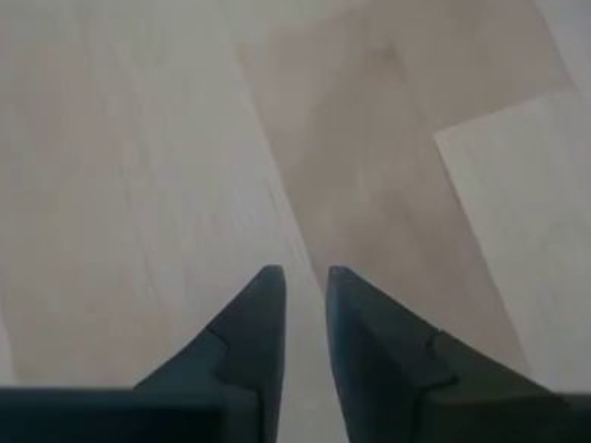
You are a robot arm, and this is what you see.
What's the range from the camera to the spot at pixel (550, 34) in millimetres?
Answer: 161 millimetres
Say the depth of the spot at pixel (63, 72). Measure in millimetres.
Answer: 155 millimetres
Find the distance between the spot at pixel (425, 185) and the camera. Measure in millimetres.
Answer: 151 millimetres
What is the true 3D distance from the spot at pixel (425, 185) to the spot at pixel (63, 72) in millimetres?
Answer: 120 millimetres
Check whether the distance from the camera to the spot at pixel (486, 87) is below 80 millimetres.
Answer: No
